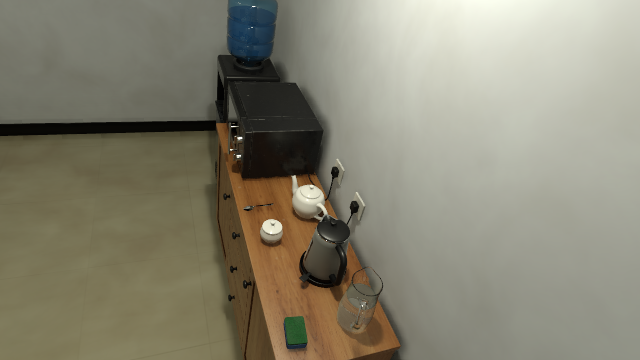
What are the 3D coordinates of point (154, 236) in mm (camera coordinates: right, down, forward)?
(-1040, 355, 2483)

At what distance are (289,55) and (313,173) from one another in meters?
0.771

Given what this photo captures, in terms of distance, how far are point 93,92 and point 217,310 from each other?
6.387ft

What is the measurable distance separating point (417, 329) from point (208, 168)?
7.384 feet

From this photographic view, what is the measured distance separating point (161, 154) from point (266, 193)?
1.684m

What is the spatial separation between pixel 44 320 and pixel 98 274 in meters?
0.327

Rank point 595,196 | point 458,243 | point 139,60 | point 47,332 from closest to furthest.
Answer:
point 595,196 → point 458,243 → point 47,332 → point 139,60

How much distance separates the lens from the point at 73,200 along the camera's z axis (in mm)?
2589

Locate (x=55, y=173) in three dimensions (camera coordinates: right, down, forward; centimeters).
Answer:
(-183.7, -4.5, 274.6)

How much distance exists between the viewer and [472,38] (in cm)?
94.6

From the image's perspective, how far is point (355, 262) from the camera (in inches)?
61.73

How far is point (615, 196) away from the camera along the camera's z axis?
26.35 inches

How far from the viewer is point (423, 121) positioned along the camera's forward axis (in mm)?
1146

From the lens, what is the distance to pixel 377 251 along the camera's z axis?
4.786 ft

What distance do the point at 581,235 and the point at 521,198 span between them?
0.469ft

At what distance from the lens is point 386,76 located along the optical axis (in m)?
1.315

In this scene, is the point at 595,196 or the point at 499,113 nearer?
the point at 595,196

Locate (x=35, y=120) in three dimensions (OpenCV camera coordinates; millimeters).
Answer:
(-2128, -445, 2957)

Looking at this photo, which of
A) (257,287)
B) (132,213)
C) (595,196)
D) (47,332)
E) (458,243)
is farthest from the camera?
(132,213)

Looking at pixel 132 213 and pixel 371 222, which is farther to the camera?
pixel 132 213

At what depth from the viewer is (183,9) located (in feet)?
9.166

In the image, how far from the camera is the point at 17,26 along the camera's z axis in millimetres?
2544

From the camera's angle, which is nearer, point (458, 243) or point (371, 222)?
point (458, 243)
